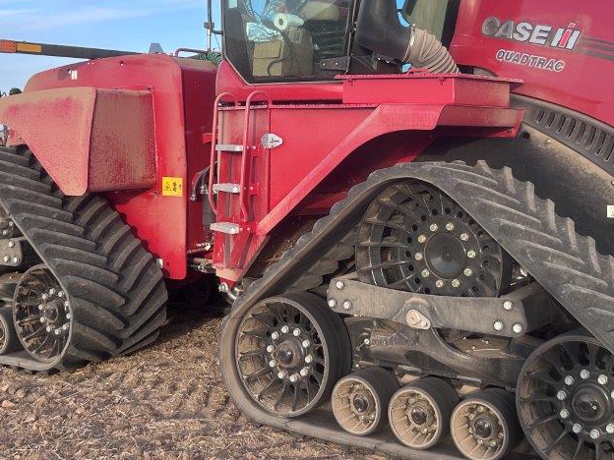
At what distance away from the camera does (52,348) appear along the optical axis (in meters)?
5.69

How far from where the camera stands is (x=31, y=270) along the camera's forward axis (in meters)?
5.67

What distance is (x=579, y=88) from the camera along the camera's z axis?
13.5ft

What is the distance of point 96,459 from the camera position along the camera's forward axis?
4.32 meters

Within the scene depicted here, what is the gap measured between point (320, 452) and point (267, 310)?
76 centimetres

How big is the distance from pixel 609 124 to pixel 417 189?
88cm

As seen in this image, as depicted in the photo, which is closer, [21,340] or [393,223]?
[393,223]

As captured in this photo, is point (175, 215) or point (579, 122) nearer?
point (579, 122)

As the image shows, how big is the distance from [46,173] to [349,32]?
2268mm

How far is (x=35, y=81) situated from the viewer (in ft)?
22.0

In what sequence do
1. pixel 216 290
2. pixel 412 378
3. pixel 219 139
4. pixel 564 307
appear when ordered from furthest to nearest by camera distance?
pixel 216 290 > pixel 219 139 > pixel 412 378 > pixel 564 307

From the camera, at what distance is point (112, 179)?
5594 millimetres

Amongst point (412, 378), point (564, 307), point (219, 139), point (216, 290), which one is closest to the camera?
point (564, 307)

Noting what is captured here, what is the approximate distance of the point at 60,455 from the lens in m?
4.38

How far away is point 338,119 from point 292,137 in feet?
1.09

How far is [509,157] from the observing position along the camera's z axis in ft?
14.1

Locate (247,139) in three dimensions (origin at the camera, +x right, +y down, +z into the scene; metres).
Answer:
(-0.31, -0.48, 5.01)

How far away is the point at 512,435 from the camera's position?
3951mm

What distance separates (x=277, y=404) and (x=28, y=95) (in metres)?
2.64

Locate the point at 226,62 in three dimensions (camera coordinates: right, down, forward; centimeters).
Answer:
(-47, -98, 551)

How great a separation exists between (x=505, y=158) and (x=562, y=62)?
506mm

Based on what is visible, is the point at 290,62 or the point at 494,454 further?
the point at 290,62

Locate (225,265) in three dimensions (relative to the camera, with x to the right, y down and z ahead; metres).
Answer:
(-0.43, 0.19, 5.18)
